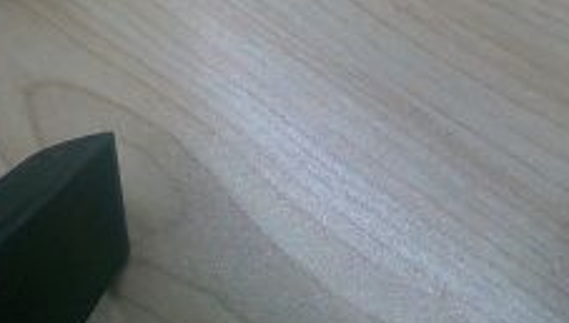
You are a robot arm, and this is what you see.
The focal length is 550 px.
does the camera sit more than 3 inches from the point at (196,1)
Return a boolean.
True

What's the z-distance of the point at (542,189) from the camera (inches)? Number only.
3.4

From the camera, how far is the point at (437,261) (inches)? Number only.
3.3

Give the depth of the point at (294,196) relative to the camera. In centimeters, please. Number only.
9.0

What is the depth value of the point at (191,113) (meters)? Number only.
0.098

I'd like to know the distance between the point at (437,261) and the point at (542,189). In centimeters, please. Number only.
2.2

